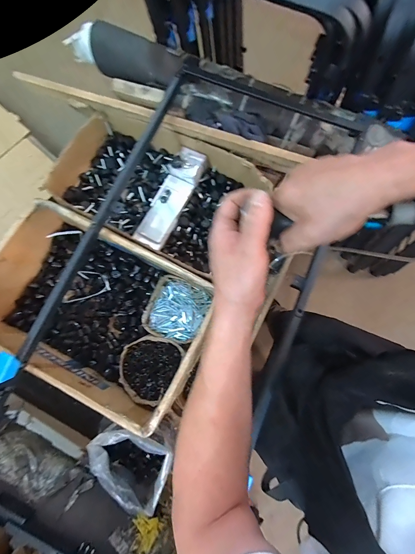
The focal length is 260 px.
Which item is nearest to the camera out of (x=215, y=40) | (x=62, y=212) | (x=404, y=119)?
(x=62, y=212)

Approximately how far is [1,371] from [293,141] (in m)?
0.839

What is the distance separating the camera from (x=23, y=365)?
0.528m

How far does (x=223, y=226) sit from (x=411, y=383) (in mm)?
279

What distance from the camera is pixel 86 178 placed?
2.610 ft

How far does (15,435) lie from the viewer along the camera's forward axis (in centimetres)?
54.8

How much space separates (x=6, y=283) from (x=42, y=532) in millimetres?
528

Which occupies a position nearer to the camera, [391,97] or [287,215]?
[287,215]

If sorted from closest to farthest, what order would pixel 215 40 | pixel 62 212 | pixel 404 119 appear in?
pixel 62 212, pixel 404 119, pixel 215 40

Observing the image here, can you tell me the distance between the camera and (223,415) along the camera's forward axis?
29.9 centimetres

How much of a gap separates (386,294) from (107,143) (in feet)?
5.142

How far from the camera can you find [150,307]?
0.690 metres

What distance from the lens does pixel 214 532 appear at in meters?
0.258

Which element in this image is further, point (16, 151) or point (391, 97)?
point (16, 151)

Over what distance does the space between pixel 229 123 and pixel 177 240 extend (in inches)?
13.15

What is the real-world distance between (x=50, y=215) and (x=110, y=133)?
1.031 feet

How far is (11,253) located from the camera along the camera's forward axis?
0.638m

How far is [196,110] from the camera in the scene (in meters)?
0.709

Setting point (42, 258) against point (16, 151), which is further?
point (16, 151)

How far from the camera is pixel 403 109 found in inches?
26.59

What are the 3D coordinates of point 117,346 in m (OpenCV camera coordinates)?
(-0.249, 0.190, 0.719)

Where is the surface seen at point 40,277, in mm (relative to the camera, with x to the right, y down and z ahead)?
(-470, 1, 736)

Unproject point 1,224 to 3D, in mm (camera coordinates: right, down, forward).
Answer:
(-1147, -294, 1455)
